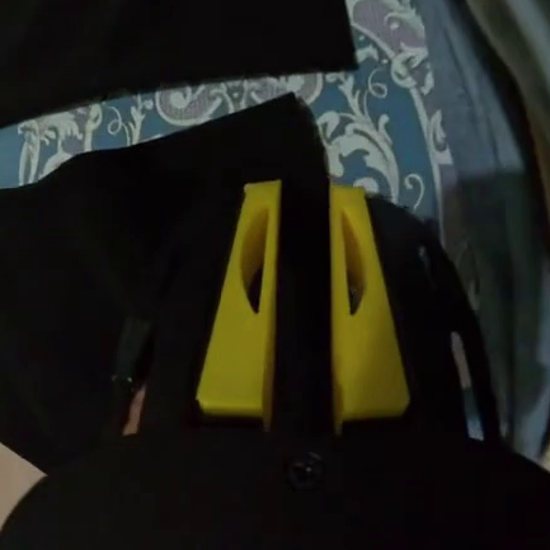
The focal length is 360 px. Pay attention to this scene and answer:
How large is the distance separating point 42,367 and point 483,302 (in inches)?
12.27

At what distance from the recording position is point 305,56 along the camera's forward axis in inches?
7.65

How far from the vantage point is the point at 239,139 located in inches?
8.17

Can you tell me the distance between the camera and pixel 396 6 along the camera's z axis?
0.181 metres

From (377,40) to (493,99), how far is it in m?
0.097

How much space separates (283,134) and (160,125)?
0.087 m

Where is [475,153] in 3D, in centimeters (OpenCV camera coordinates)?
(10.4, -6.0, 15.6)

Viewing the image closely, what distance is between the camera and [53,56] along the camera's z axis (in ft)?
0.713

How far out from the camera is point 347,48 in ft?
0.624

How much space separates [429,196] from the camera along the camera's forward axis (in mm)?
200

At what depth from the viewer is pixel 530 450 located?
153 millimetres

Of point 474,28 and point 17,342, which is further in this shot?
point 17,342

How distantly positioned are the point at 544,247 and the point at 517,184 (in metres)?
0.031

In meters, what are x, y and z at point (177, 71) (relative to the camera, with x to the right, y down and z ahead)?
(-0.069, -0.132, 0.206)

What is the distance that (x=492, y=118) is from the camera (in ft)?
0.448

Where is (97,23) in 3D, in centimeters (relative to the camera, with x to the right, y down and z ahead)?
(-14.2, -18.1, 20.6)

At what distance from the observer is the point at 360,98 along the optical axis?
196mm

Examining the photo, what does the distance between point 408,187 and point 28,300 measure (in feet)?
0.935

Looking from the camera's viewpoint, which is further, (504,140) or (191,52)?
(191,52)

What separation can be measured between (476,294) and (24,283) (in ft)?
1.044
